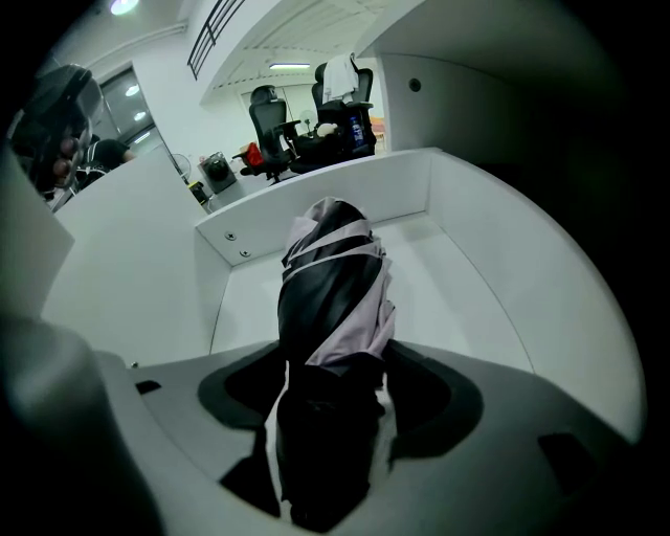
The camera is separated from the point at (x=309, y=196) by 152 mm.
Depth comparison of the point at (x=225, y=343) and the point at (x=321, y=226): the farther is the point at (x=225, y=343).
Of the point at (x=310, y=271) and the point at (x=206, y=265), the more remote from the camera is the point at (x=206, y=265).
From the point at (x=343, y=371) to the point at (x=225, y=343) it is 136 mm.
